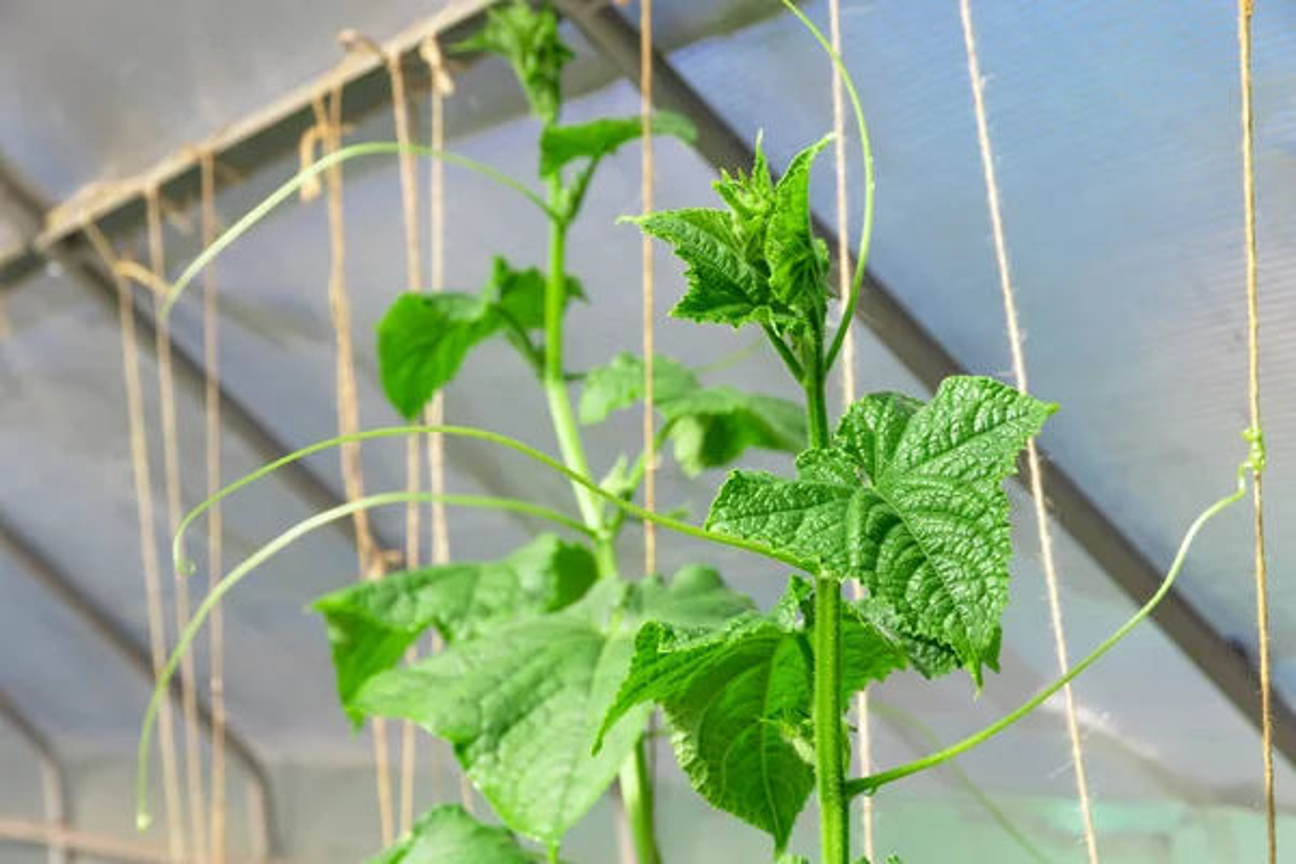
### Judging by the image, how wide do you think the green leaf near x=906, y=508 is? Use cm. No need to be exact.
10 centimeters

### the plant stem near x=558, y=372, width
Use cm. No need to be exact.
1 centimeter

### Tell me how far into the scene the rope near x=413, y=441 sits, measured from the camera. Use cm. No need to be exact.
133 centimeters

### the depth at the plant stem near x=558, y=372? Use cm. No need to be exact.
115 centimeters

